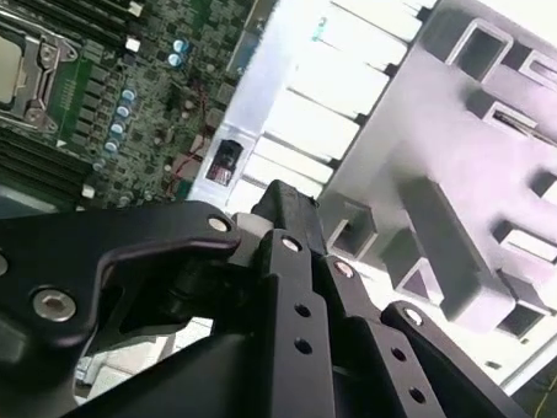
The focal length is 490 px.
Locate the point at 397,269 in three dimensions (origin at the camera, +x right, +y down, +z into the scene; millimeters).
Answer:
(95, 49, 392)

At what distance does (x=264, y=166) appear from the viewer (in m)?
0.383

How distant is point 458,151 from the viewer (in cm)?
37.2

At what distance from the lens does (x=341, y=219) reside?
360 millimetres

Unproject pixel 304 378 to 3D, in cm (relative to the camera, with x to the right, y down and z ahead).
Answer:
(0.4, 2.7, 7.7)

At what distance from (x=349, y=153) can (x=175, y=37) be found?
0.150 metres

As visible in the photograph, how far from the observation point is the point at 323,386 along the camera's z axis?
0.255 feet

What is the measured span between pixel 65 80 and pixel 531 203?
36.0cm

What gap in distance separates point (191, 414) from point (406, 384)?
0.040 meters

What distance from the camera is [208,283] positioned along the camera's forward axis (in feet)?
0.365

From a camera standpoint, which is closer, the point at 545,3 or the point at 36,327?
the point at 36,327

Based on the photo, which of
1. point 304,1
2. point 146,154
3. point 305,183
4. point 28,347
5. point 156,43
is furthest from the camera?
point 305,183

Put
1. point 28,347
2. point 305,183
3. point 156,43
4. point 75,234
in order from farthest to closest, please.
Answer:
1. point 305,183
2. point 156,43
3. point 75,234
4. point 28,347

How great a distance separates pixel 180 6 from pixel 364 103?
144 millimetres

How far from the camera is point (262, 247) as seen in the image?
12.3 cm

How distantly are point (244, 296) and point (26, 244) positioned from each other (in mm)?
50

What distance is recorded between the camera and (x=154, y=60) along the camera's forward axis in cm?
32.4

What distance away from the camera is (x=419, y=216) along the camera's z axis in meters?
0.366

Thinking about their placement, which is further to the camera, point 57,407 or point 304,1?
point 304,1

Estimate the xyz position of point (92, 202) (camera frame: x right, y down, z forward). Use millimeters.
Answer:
(-143, -5, 368)

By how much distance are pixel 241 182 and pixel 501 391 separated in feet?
0.989

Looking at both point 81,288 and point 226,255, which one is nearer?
point 81,288

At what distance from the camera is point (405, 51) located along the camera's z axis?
0.343 meters
